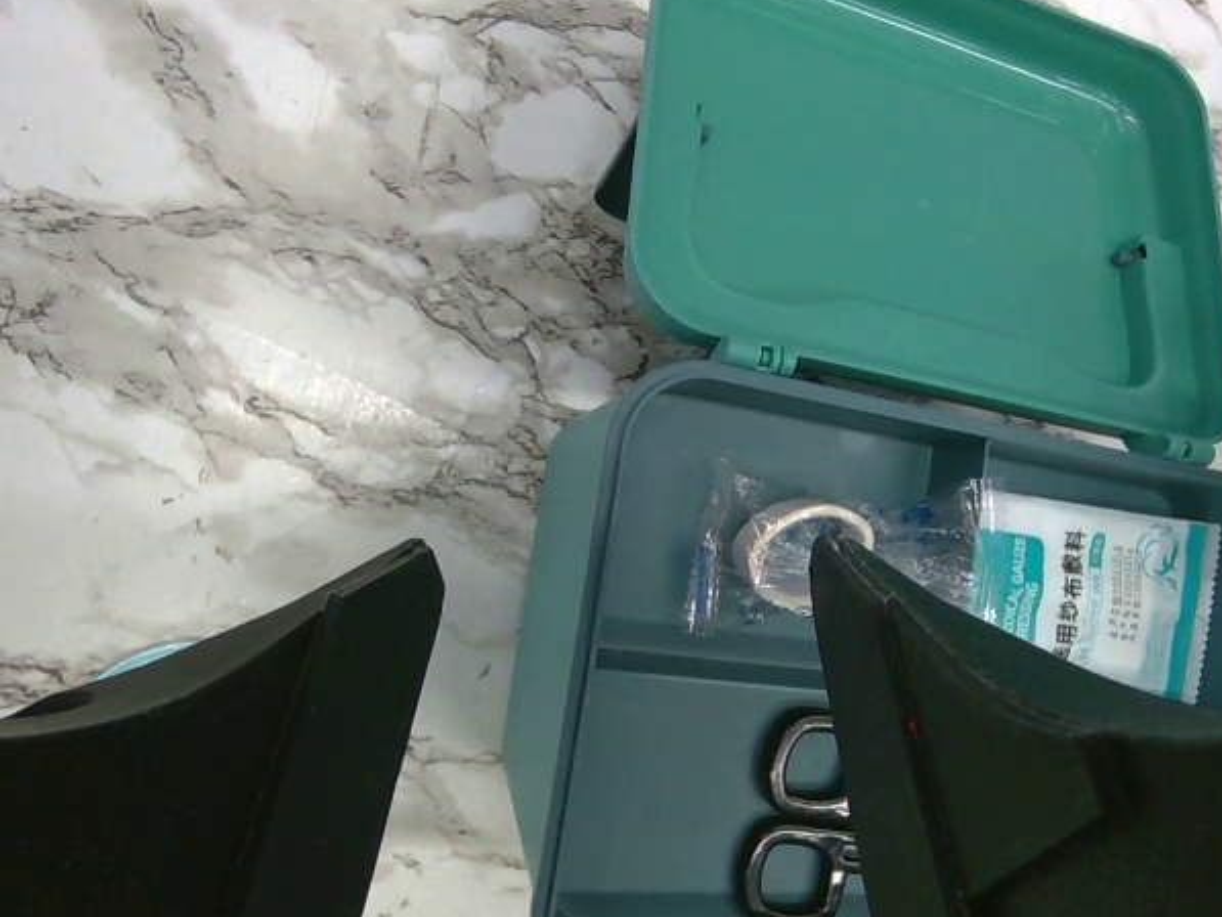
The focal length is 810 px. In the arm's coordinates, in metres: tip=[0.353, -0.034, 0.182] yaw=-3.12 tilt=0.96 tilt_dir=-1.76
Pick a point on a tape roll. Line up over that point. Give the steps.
Tape roll: at (780, 582)
Where the gripper would land: (571, 540)
Gap right in the image: about 0.056 m
Gap up in the image: about -0.012 m
Image right, in the arm's axes = (cos(yaw), sin(yaw)) = (cos(-3.12), sin(-3.12)) = (-1.000, -0.022)
Image up, in the arm's axes = (-sin(yaw), cos(yaw)) = (0.022, -1.000)
Move = gap right * image right + gap up * image up = 0.056 * (-1.000, -0.022) + (-0.012) * (0.022, -1.000) = (-0.056, 0.011) m
New position = tip + move = (0.353, -0.034) + (-0.056, 0.011) = (0.297, -0.023) m
Length of the move = sqrt((-0.056)^2 + 0.011^2) = 0.057 m
Lined up already (within 0.02 m)? 0.057 >= 0.02, so no
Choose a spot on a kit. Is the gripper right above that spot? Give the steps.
Kit: at (922, 183)
Where the gripper would land: (571, 540)
Gap right in the image: about 0.128 m
Gap up in the image: about 0.117 m
Image right, in the arm's axes = (cos(yaw), sin(yaw)) = (cos(-3.12), sin(-3.12)) = (-1.000, -0.022)
Image up, in the arm's axes = (-sin(yaw), cos(yaw)) = (0.022, -1.000)
Move = gap right * image right + gap up * image up = 0.128 * (-1.000, -0.022) + 0.117 * (0.022, -1.000) = (-0.125, -0.120) m
New position = tip + move = (0.353, -0.034) + (-0.125, -0.120) = (0.228, -0.154) m
Length of the move = sqrt((-0.125)^2 + (-0.120)^2) = 0.173 m
Lined up (within 0.02 m)? 0.173 >= 0.02, so no
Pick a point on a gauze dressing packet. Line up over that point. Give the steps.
Gauze dressing packet: at (1102, 586)
Where the gripper would land: (571, 540)
Gap right in the image: about 0.169 m
Gap up in the image: about -0.019 m
Image right, in the arm's axes = (cos(yaw), sin(yaw)) = (cos(-3.12), sin(-3.12)) = (-1.000, -0.022)
Image up, in the arm's axes = (-sin(yaw), cos(yaw)) = (0.022, -1.000)
Move = gap right * image right + gap up * image up = 0.169 * (-1.000, -0.022) + (-0.019) * (0.022, -1.000) = (-0.169, 0.015) m
New position = tip + move = (0.353, -0.034) + (-0.169, 0.015) = (0.184, -0.019) m
Length of the move = sqrt((-0.169)^2 + 0.015^2) = 0.170 m
Lined up already (within 0.02 m)? 0.170 >= 0.02, so no
